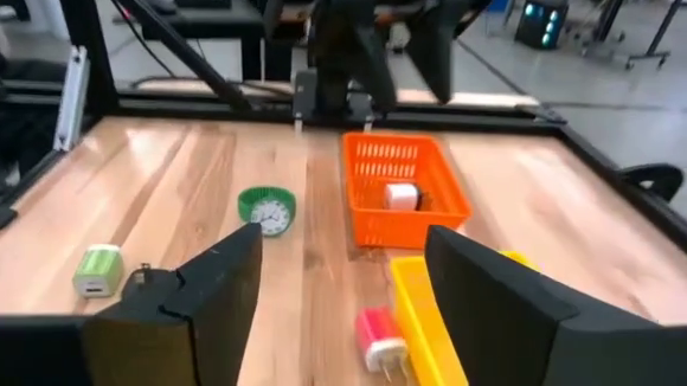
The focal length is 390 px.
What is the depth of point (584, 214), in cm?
45.2
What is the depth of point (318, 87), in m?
0.60
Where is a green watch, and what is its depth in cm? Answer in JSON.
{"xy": [267, 206], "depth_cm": 38.7}
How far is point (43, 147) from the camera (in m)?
0.58
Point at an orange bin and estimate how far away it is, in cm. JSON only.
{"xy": [387, 159], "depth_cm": 48.9}
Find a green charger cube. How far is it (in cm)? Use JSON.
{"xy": [98, 274], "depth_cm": 31.2}
